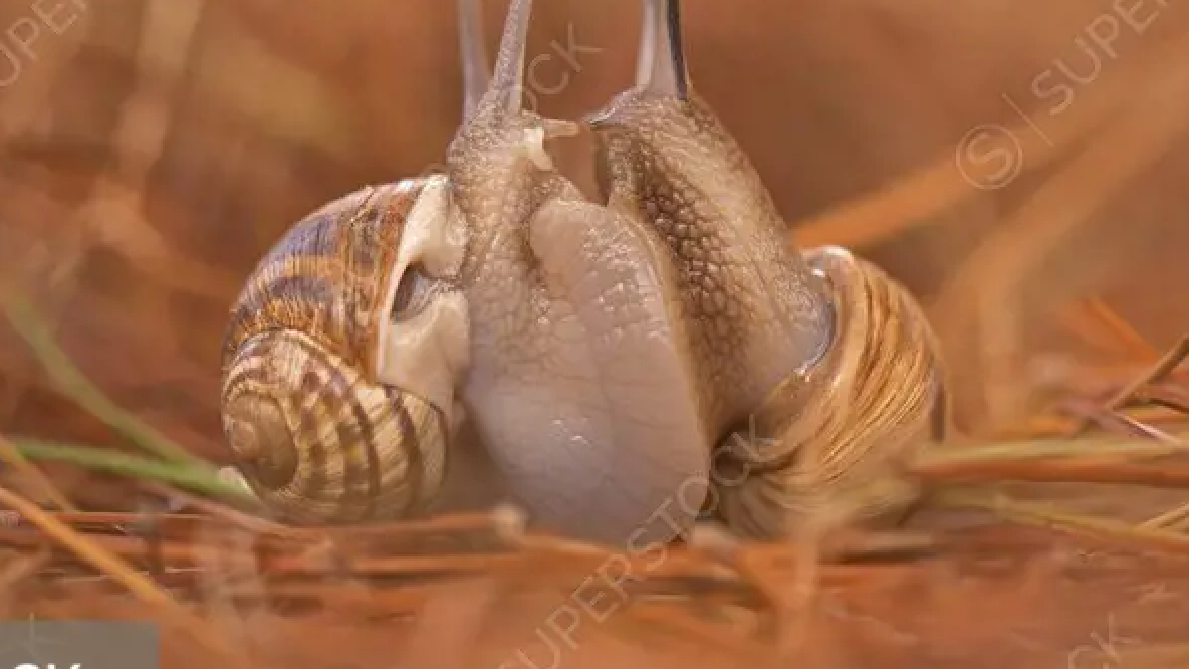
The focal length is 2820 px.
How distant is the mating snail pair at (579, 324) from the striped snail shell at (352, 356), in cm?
2.0 cm
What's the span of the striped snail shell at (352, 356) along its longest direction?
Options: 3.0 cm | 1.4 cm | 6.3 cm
3.0 cm
